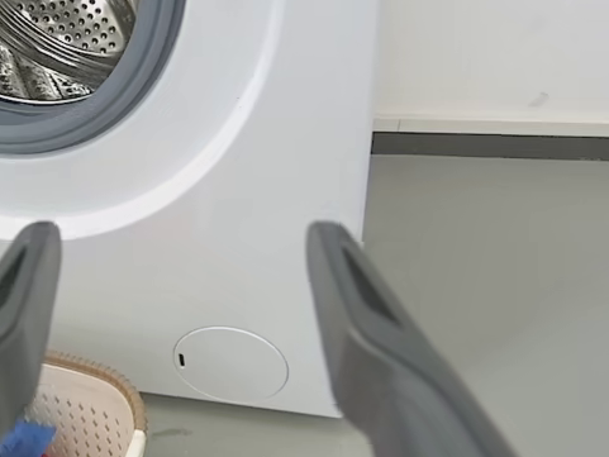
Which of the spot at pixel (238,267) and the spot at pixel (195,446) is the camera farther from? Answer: The spot at pixel (195,446)
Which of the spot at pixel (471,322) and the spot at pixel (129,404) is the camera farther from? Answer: The spot at pixel (471,322)
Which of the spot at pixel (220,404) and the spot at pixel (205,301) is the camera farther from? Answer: The spot at pixel (220,404)
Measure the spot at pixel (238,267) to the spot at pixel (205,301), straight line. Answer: Approximately 5.5 cm
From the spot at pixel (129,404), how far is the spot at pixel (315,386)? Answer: Approximately 19.4 cm
